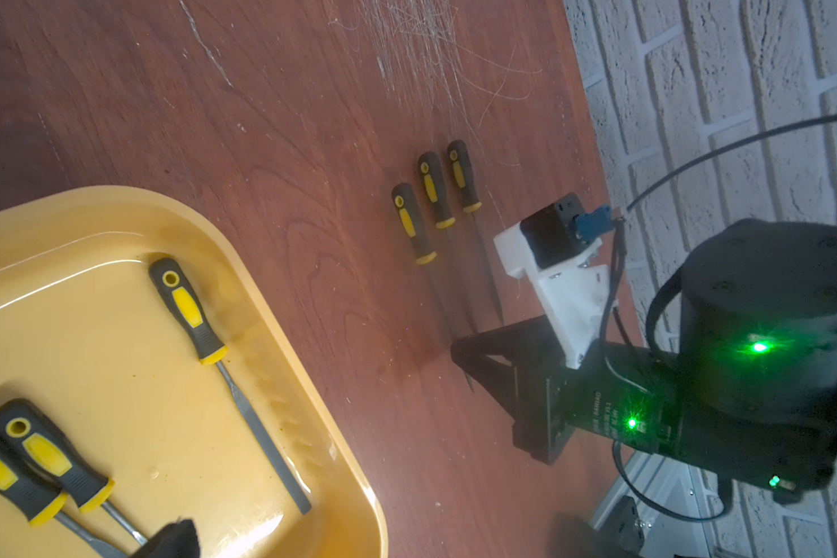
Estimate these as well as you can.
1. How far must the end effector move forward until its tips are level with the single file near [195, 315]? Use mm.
131 mm
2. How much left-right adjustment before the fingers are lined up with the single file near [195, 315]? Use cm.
10.4 cm left
